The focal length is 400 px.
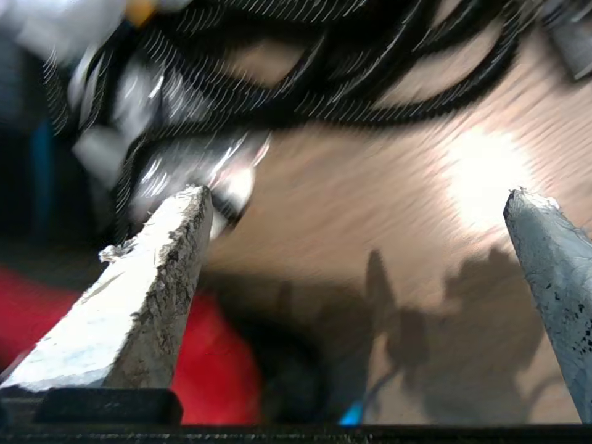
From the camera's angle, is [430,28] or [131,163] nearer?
[430,28]

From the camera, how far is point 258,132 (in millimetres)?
406

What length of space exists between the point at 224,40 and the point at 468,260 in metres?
0.296

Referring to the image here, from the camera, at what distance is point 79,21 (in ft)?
1.174

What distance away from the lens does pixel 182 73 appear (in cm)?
37.9

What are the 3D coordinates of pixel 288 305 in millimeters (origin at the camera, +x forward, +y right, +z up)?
(392, -7, -82)

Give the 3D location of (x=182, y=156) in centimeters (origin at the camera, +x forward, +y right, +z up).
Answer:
(41.9, -11.6, 6.6)

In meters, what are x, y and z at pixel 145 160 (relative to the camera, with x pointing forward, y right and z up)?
(0.428, -0.156, 0.064)

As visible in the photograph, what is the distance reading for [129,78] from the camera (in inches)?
16.22

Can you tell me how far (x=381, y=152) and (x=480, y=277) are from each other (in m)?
0.137

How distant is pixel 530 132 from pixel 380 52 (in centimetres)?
13.9

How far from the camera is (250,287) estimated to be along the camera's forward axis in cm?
41.0

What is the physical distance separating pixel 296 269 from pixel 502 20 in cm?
27.8

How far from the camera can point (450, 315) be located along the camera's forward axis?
1.066 feet

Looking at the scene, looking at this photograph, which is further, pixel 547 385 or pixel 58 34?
pixel 58 34

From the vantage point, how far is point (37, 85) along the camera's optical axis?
41.2 centimetres

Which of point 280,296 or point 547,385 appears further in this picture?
point 280,296

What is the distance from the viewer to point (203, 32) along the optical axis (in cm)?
37.6

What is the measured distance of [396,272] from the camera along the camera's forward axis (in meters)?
0.347

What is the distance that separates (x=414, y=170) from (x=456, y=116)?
0.184ft

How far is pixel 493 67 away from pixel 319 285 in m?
0.240
